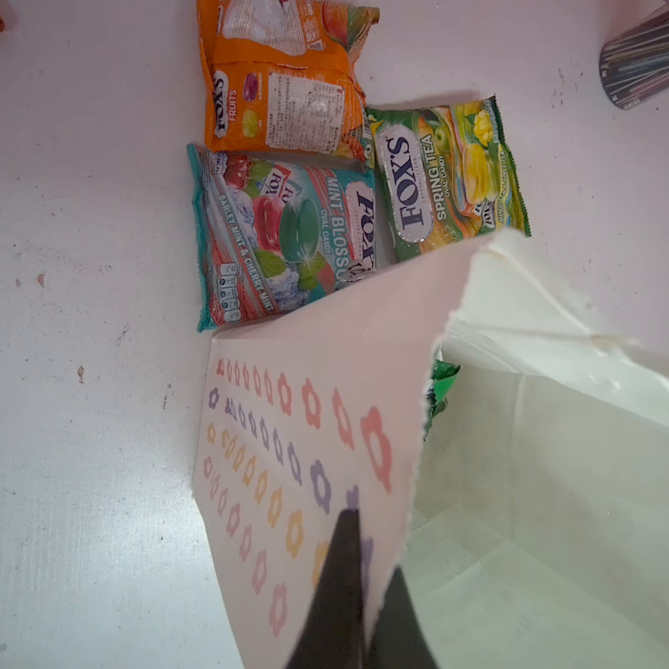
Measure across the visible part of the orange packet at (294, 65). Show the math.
Real span: about 11.1 cm
Edge pixels: (202, 60), (352, 69)
Span in the image = sqrt((352 - 202)^2 + (69 - 60)^2) = 150 px
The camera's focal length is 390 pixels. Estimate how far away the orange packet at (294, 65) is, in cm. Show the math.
Distance from the camera = focal length * real span / span in the image = 390 * 11.1 / 150 = 28.9 cm
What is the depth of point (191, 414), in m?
0.296
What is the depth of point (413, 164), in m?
0.351
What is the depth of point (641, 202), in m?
0.526
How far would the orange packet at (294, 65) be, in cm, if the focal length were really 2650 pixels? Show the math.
Distance from the camera = focal length * real span / span in the image = 2650 * 11.1 / 150 = 196.1 cm
